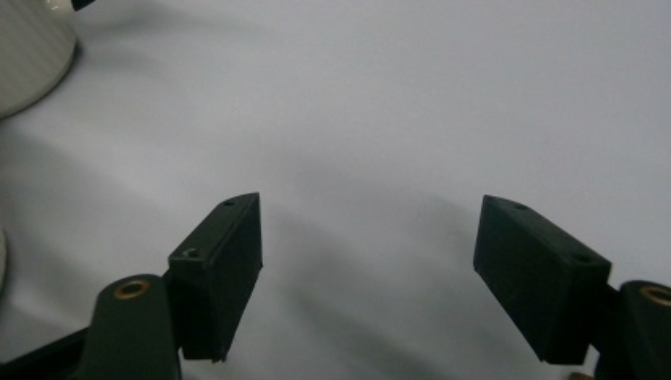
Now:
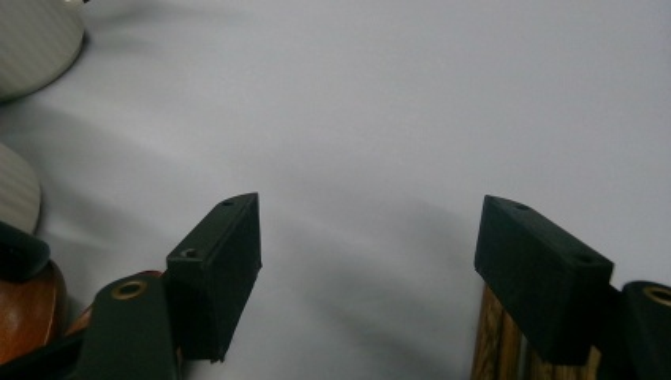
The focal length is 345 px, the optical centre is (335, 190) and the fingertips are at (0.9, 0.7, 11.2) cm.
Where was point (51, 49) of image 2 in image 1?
[34, 66]
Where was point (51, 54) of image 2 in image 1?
[34, 71]
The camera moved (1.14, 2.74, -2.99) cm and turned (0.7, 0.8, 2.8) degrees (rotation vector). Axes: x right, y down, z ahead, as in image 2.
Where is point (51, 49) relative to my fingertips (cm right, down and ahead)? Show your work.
In image 1: (34, 66)
Lens distortion: small
Without the rotation = (34, 66) rotated by (-0.7, -0.8, -2.8) degrees = (21, 84)
Disparity in y = 84 - 49 = 35 px
Pixels from centre = 84 - 190 = -106 px
Depth = (focal length · move down - pixels from centre · move ahead) / disparity = (345 · 2.74 - (-106) · (-2.99)) / 35 = (945.3 - 316.94) / 35 = 628.36 / 35 = 18.0 cm
Right of the camera ≈ -15.0 cm
Down from the camera ≈ -7.3 cm
Offset = (right, down, depth) - fingertips = (-15.0, -7.3, 18.0) - (0.9, 0.7, 11.2) = (-15.9, -8.0, 6.8) cm
Between the fingers? no
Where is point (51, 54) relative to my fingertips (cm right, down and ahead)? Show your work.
In image 1: (34, 71)
Lens distortion: small
Without the rotation = (34, 71) rotated by (-0.7, -0.8, -2.8) degrees = (21, 89)
Disparity in y = 89 - 54 = 35 px
Pixels from centre = 89 - 190 = -101 px
Depth = (focal length · move down - pixels from centre · move ahead) / disparity = (345 · 2.74 - (-101) · (-2.99)) / 35 = (945.3 - 301.99) / 35 = 643.31 / 35 = 18.4 cm
Right of the camera ≈ -15.3 cm
Down from the camera ≈ -7.3 cm
Offset = (right, down, depth) - fingertips = (-15.3, -7.3, 18.4) - (0.9, 0.7, 11.2) = (-16.2, -8.0, 7.2) cm
Between the fingers? no
